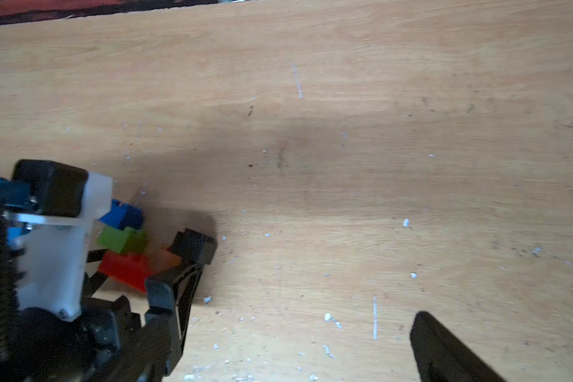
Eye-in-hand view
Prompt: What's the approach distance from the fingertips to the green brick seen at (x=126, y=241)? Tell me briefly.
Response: The approach-axis offset between the TCP and the green brick seen at (x=126, y=241) is 5.8 in.

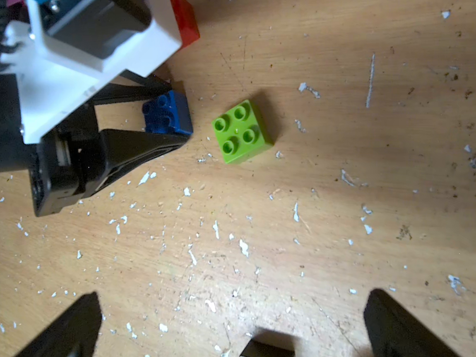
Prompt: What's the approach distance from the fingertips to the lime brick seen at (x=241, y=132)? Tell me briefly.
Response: The approach-axis offset between the TCP and the lime brick seen at (x=241, y=132) is 4.3 in.

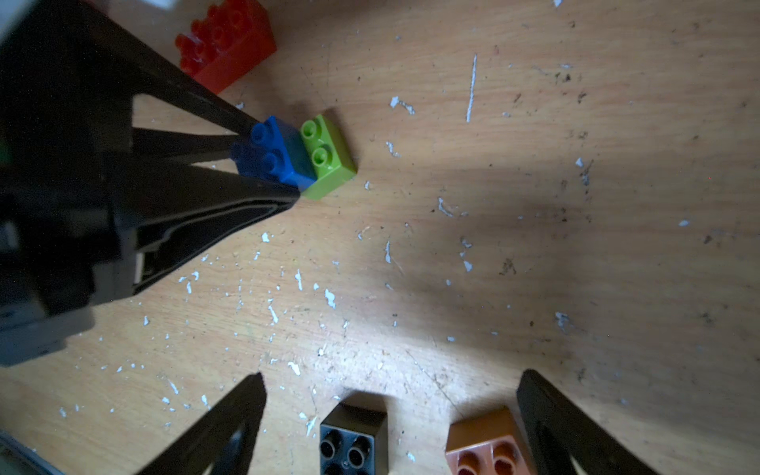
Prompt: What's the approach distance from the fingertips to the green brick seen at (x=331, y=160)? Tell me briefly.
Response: The approach-axis offset between the TCP and the green brick seen at (x=331, y=160) is 3.2 in.

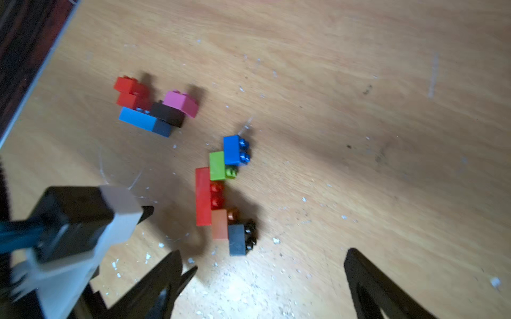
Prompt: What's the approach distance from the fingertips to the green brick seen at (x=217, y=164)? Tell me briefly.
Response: The approach-axis offset between the TCP and the green brick seen at (x=217, y=164) is 5.1 in.

